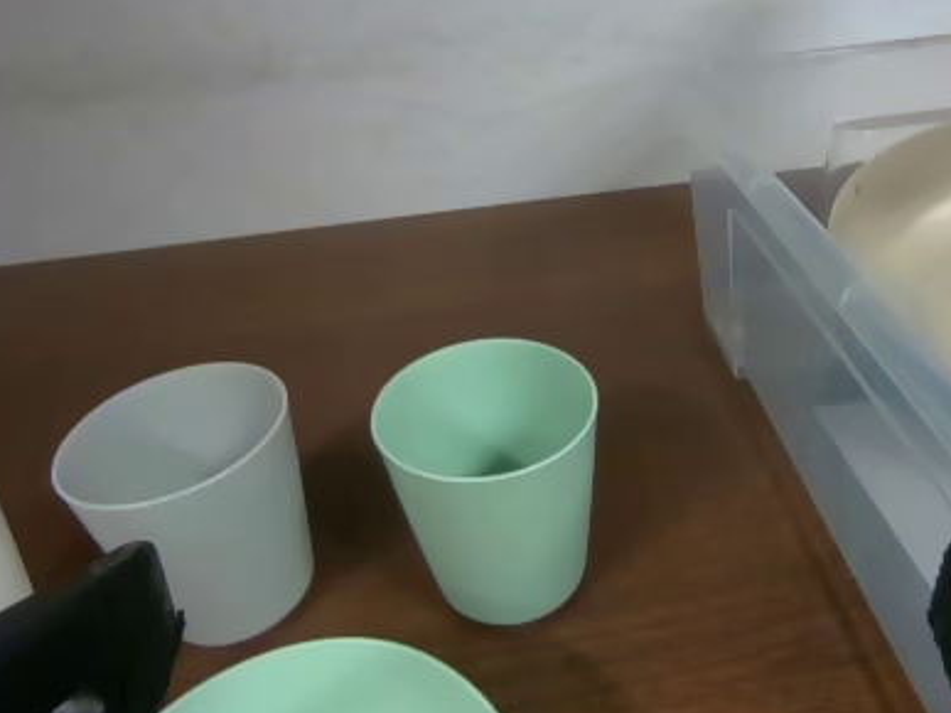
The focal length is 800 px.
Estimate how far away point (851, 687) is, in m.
0.260
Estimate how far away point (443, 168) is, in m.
0.616
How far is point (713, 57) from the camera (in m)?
0.594
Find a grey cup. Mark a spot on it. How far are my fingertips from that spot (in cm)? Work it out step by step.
Where the fingertips would meet: at (555, 582), depth ~ 9.5 cm
Grey cup: at (185, 500), depth ~ 24.4 cm
Forward = object depth - fingertip depth = 24.4 - 9.5 = 14.9 cm
Right of the fingertips ~ -11.6 cm
Down from the fingertips ~ 2.8 cm
Straight-line distance = sqrt(forward**2 + right**2 + down**2) = sqrt(14.9**2 + (-11.6)**2 + 2.8**2) = 19.1 cm
